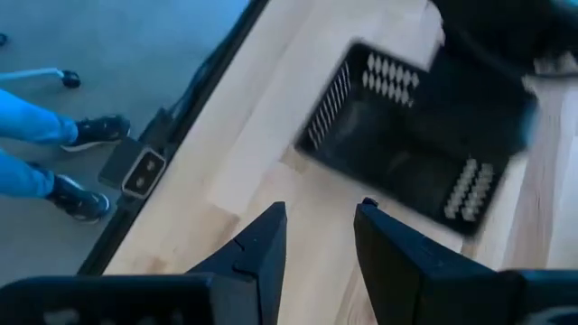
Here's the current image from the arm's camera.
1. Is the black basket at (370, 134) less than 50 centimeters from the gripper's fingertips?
Yes.
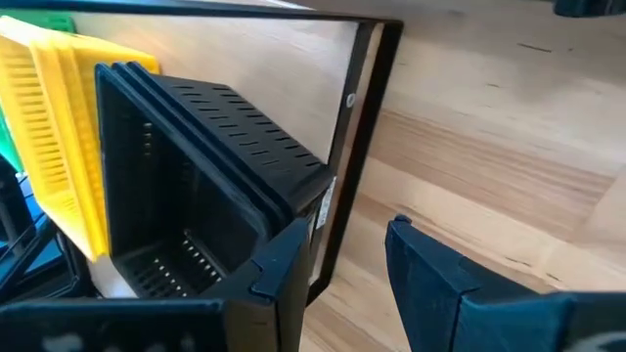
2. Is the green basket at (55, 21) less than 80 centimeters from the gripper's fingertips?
Yes.
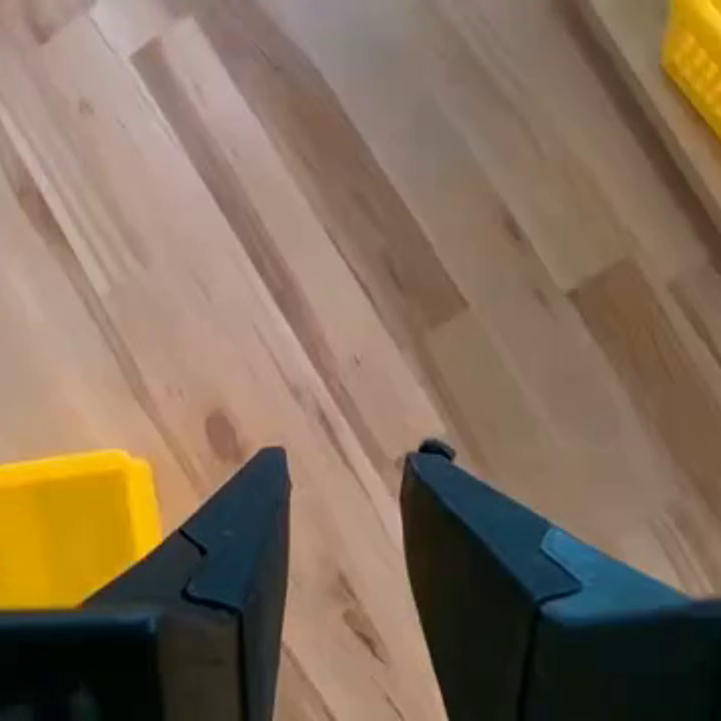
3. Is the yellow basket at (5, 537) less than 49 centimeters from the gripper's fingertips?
Yes.
